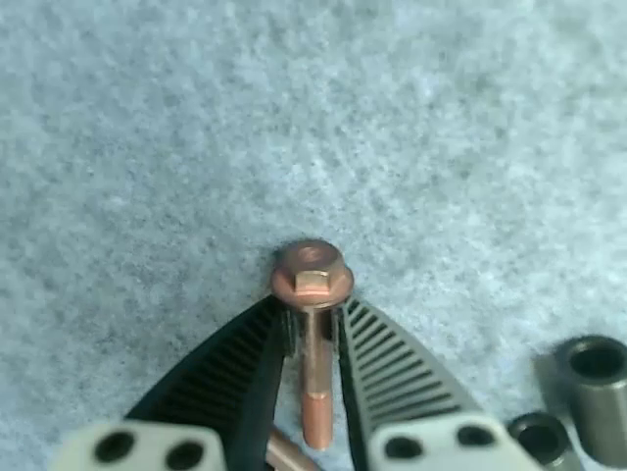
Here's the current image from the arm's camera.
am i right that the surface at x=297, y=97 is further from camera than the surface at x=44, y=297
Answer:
nope
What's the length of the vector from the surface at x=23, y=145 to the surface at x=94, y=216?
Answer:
0.9 in
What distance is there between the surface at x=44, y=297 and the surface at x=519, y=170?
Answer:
5.3 in
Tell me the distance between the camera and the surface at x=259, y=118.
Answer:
4.0 in
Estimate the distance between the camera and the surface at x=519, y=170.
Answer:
4.0 in
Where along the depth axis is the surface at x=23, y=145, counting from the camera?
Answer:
4.4 in
